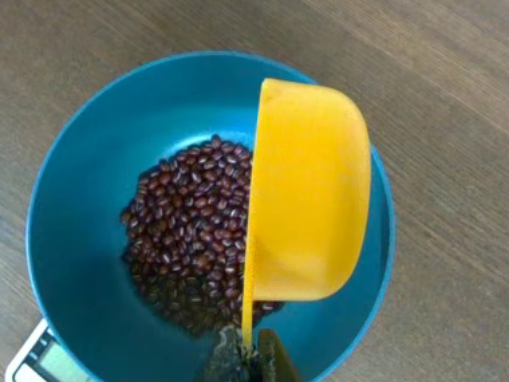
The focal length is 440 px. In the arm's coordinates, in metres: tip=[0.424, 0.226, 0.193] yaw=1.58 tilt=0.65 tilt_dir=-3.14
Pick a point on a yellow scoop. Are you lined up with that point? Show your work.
Yellow scoop: at (308, 199)
Going straight down, the gripper lands at: (253, 312)
Gap right in the image ~ 0.012 m
Gap up in the image ~ 0.033 m
Image right, in the arm's axes = (cos(yaw), sin(yaw)) = (cos(1.58), sin(1.58)) = (-0.009, 1.000)
Image up, in the arm's axes = (-sin(yaw), cos(yaw)) = (-1.000, -0.009)
Move = gap right * image right + gap up * image up = 0.012 * (-0.009, 1.000) + 0.033 * (-1.000, -0.009) = (-0.033, 0.012) m
New position = tip + move = (0.424, 0.226) + (-0.033, 0.012) = (0.391, 0.238) m
Distance to move = sqrt((-0.033)**2 + 0.012**2) = 0.035 m
Lined up (within 0.02 m)? 0.035 >= 0.02, so no
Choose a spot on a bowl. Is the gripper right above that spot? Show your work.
Bowl: at (184, 98)
Going straight down, the gripper lands at: (253, 312)
Gap right in the image ~ -0.039 m
Gap up in the image ~ 0.114 m
Image right, in the arm's axes = (cos(yaw), sin(yaw)) = (cos(1.58), sin(1.58)) = (-0.009, 1.000)
Image up, in the arm's axes = (-sin(yaw), cos(yaw)) = (-1.000, -0.009)
Move = gap right * image right + gap up * image up = -0.039 * (-0.009, 1.000) + 0.114 * (-1.000, -0.009) = (-0.114, -0.040) m
New position = tip + move = (0.424, 0.226) + (-0.114, -0.040) = (0.310, 0.186) m
Distance to move = sqrt((-0.114)**2 + (-0.040)**2) = 0.121 m
Lined up (within 0.02 m)? 0.121 >= 0.02, so no
